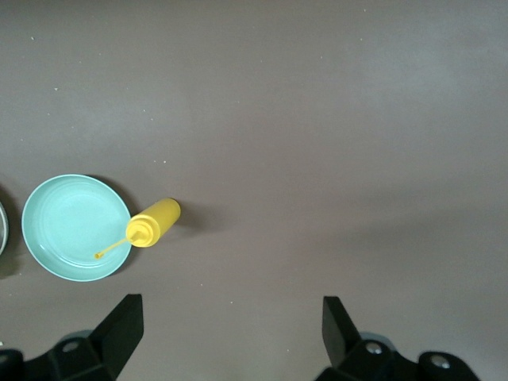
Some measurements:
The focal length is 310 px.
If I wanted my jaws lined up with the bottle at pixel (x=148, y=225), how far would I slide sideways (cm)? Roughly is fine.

Left by 13 centimeters

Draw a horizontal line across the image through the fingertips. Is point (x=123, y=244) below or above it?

Above

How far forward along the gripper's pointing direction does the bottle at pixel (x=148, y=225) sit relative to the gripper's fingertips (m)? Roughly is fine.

About 0.26 meters

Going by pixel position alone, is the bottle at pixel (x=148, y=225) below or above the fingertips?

Above

